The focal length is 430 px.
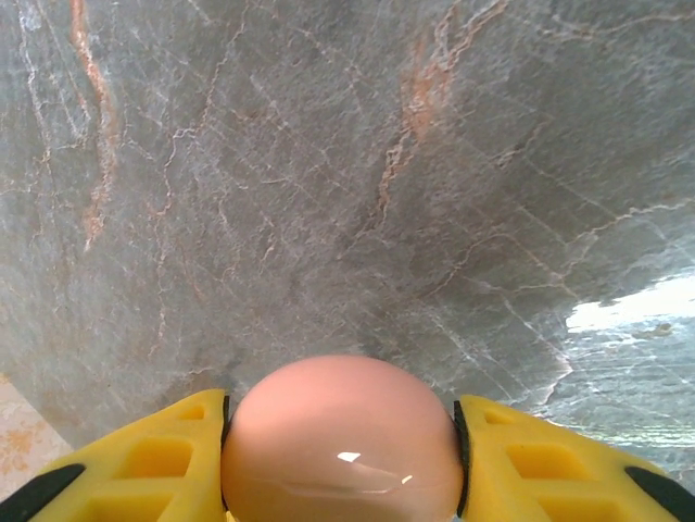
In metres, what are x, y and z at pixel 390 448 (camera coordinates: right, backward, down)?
(0.007, -0.073, 0.033)

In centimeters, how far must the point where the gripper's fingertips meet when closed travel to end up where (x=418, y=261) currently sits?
4.3

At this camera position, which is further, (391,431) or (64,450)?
(64,450)

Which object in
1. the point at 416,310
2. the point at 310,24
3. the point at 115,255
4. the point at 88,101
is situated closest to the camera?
the point at 310,24

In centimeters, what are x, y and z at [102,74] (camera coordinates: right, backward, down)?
(-8.0, -13.6, -5.9)

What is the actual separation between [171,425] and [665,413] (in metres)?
0.11

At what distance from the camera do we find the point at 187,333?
197 mm

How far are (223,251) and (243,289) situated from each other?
0.054 ft

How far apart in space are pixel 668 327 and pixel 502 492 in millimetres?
57

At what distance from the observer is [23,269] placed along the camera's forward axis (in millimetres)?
257

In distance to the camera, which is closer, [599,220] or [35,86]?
[599,220]

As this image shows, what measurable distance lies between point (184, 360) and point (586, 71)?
0.674 ft

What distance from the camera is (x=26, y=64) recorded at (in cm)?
15.2

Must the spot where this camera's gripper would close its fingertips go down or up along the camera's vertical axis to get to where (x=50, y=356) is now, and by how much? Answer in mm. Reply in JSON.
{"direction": "down", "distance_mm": 41}

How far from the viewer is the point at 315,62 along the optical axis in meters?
0.10

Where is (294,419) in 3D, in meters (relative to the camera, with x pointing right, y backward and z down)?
(-0.010, -0.075, 0.029)

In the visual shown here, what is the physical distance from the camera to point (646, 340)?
9.4 centimetres

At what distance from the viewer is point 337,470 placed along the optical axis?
73mm

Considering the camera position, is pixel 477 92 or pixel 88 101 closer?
pixel 477 92

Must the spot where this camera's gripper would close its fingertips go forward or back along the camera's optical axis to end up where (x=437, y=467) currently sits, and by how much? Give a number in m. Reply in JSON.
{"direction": "back", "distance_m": 0.018}

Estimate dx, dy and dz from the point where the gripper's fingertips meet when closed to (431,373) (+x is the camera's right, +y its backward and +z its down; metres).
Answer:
(0.025, -0.039, 0.001)

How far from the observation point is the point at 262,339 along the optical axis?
16.9 centimetres

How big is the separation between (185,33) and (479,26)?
7.8 cm

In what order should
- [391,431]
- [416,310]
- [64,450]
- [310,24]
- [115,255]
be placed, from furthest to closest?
[64,450] > [115,255] > [416,310] > [310,24] > [391,431]

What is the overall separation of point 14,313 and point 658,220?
1.277ft

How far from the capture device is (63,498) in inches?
2.24

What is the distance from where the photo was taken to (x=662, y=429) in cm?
10.4
